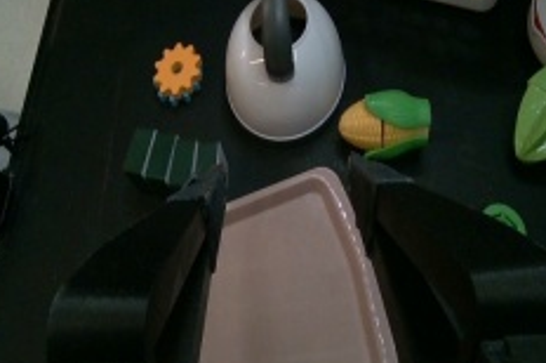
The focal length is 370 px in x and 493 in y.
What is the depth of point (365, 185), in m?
0.127
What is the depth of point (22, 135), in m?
0.410
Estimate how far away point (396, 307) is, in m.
0.110
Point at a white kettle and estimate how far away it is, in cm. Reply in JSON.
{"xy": [285, 69], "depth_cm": 31.4}
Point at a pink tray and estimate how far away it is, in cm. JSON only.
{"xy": [297, 338], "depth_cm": 29.8}
